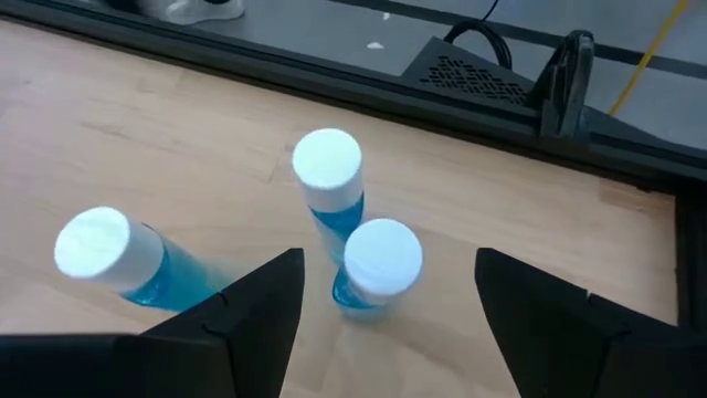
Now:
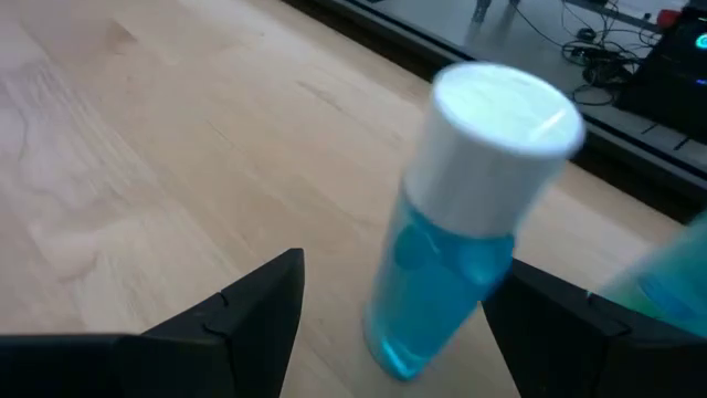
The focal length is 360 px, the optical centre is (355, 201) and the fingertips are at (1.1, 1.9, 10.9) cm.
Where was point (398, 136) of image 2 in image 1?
[177, 140]
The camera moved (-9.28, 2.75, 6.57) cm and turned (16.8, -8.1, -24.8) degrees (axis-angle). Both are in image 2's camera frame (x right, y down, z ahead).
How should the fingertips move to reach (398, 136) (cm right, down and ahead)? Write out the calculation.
In image 1: (177, 140)
Lens distortion: small
With the camera's turn undone = (177, 140) rotated by (-16.8, 8.1, 24.8) degrees = (256, 191)
Disparity in x = 256 - 398 = -142 px
Pixels from centre = 256 - 355 = -99 px
Depth = (focal length * move right - pixels from centre * move ahead) / disparity = (360 * (-9.28) - (-99) * 6.57) / (-142) = (-3340.8 - (-650.43)) / (-142) = -2690.37 / (-142) = 18.9 cm
Right of the camera = (x - centre x) * depth / focal length = (398 - 355) * 18.9 / 360 = 2.3 cm
Down from the camera = (y - centre y) * depth / focal length = (136 - 201) * 18.9 / 360 = -3.4 cm
From the fingertips = (right, down, depth) - fingertips = (2.3, -3.4, 18.9) - (1.1, 1.9, 10.9) = (1.2, -5.3, 8.0) cm
Between the fingers? no
